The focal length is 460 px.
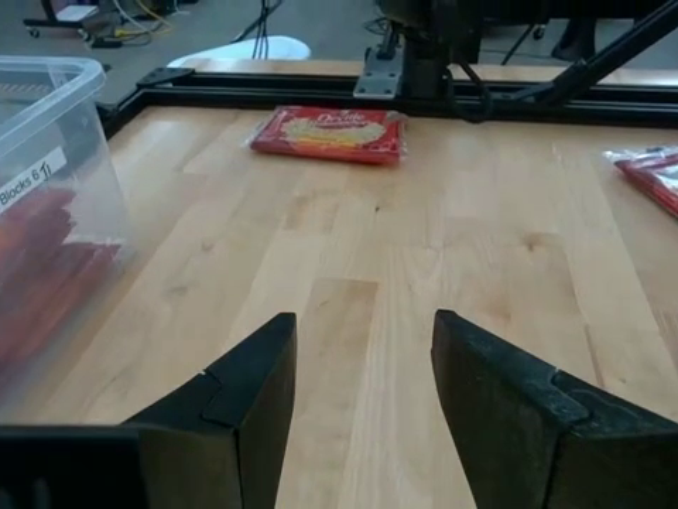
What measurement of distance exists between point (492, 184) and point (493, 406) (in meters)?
0.399

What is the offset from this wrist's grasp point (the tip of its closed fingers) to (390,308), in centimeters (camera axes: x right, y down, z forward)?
(3.0, 1.9, 21.9)

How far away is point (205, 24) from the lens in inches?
149.05

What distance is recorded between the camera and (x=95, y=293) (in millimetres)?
341

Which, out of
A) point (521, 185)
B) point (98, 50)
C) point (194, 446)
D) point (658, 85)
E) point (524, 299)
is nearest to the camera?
point (194, 446)

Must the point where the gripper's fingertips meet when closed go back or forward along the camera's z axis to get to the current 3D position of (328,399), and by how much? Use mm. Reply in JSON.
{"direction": "forward", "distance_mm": 167}

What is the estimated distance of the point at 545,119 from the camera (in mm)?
530

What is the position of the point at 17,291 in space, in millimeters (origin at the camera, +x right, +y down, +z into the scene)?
(-191, 22, 262)

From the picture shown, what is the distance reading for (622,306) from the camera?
0.325m

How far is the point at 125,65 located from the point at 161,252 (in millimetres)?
3332

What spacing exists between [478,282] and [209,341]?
0.200 meters

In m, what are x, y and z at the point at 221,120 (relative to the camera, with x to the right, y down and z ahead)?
(-0.150, -0.169, 0.575)

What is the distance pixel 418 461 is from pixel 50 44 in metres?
4.408

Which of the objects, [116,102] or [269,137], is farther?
[116,102]

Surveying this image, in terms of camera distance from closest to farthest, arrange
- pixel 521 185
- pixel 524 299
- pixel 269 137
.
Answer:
1. pixel 524 299
2. pixel 521 185
3. pixel 269 137

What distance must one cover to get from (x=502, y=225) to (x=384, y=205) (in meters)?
0.103

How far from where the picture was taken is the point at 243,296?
1.128 feet

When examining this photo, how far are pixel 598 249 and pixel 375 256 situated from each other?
177mm

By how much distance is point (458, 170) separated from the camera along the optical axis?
466 mm

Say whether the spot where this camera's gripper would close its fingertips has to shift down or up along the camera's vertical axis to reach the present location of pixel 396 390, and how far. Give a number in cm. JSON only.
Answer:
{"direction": "down", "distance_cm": 6.3}

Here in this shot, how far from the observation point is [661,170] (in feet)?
1.414

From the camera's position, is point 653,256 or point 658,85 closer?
point 653,256

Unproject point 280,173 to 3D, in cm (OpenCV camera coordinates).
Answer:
(-6.1, -8.4, 47.5)

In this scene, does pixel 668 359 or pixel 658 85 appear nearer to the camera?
pixel 668 359

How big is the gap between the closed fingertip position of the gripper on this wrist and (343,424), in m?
0.173

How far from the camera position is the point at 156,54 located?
129.34 inches

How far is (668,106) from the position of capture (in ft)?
1.703
